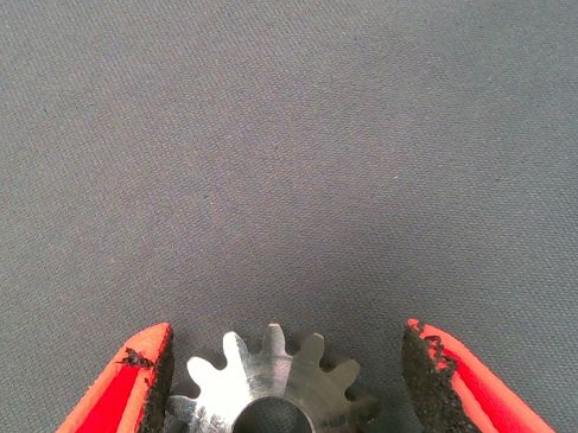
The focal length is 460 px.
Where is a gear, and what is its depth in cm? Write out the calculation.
Position in the image: (275, 394)
Opposite edges: (173, 416), (373, 416)
Span in the image = 373 - 173 = 200 px
Real span ~ 3.9 cm
Distance from the camera = focal length * real span / span in the image = 460 * 3.9 / 200 = 9.0 cm
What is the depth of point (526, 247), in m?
0.121
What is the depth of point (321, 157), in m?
0.123
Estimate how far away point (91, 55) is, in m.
0.125
